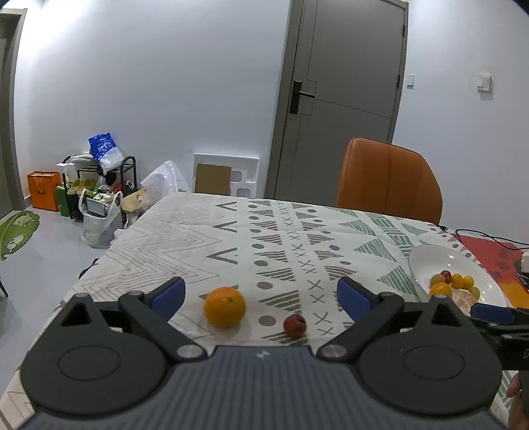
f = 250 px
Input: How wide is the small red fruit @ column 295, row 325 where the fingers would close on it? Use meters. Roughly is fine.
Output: My estimate is 0.02 meters.
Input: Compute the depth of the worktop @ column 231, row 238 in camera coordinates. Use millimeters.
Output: I'd say 378 millimeters.
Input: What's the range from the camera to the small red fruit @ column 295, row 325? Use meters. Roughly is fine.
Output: About 0.22 meters.
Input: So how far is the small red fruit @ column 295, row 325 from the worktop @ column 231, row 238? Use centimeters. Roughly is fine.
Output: I get 19 centimeters.
